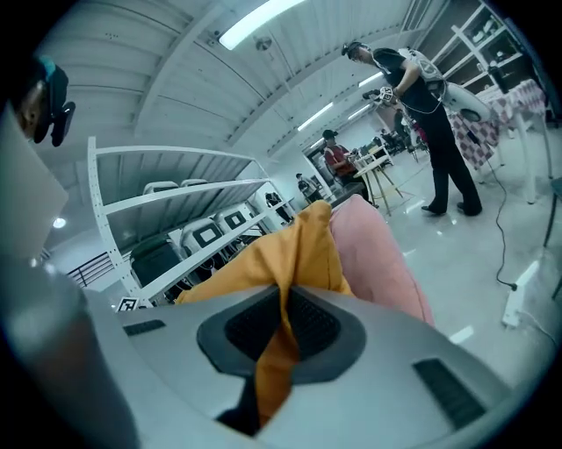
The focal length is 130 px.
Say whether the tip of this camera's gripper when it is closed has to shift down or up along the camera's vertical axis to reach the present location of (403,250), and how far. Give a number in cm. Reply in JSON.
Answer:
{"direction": "down", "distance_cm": 22.8}

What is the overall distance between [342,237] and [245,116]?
303.8 cm

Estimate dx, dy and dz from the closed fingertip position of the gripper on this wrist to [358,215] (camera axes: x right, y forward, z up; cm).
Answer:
(16.8, 16.4, 6.6)

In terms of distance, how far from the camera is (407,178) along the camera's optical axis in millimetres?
2066

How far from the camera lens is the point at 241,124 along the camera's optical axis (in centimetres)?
236.1

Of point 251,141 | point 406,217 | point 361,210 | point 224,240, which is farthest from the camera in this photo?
point 251,141

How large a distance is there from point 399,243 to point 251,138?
12.243ft

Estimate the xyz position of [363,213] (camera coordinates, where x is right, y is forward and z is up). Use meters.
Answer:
(0.171, 0.266, 0.017)

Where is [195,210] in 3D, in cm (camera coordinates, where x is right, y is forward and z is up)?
(-87.5, 114.3, 11.0)

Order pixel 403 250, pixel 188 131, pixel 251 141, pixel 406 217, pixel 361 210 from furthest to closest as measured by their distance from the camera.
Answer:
pixel 251 141 > pixel 188 131 > pixel 406 217 > pixel 403 250 > pixel 361 210

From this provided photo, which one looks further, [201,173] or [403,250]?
[201,173]

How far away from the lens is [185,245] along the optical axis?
2.556 ft

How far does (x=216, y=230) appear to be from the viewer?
101.6 centimetres

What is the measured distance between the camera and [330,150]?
77.51 inches

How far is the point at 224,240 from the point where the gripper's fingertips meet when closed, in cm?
80.6

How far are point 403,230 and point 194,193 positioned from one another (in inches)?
80.07

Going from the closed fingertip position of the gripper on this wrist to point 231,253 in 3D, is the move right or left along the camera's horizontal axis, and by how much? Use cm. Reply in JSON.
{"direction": "left", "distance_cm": 68.1}

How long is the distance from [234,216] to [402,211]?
6.874 feet

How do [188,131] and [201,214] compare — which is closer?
[201,214]

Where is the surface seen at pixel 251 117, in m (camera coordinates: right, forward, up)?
(-0.693, 2.253, 2.128)

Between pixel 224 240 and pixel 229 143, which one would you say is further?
pixel 229 143

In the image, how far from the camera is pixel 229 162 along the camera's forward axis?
5.264 ft

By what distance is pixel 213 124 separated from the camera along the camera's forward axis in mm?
1899

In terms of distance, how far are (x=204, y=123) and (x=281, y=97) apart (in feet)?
4.865

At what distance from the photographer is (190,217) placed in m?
1.178

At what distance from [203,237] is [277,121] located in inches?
137.09

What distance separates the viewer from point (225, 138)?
8.052 feet
